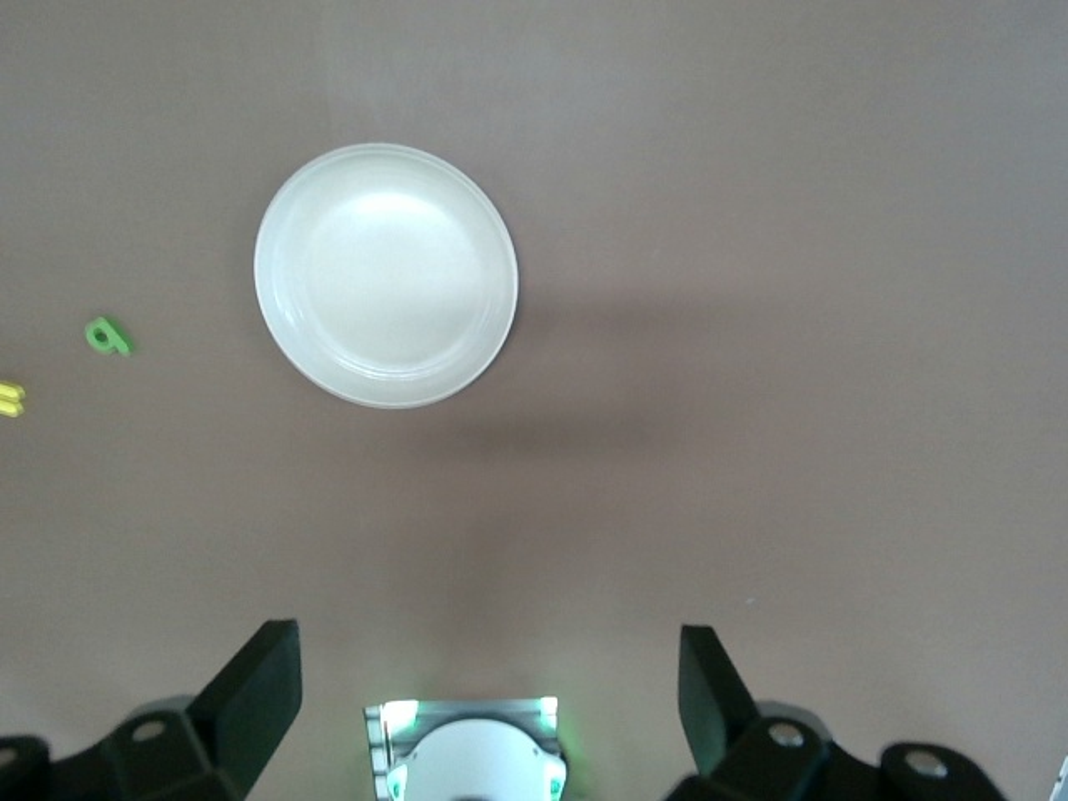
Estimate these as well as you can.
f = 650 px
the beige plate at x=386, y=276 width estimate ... 0.198 m
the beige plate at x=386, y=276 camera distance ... 0.506 m
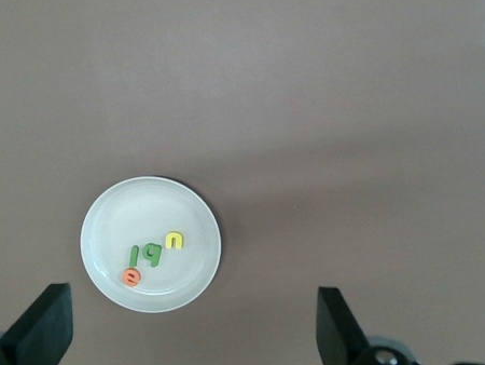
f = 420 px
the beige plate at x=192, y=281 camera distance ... 0.601 m
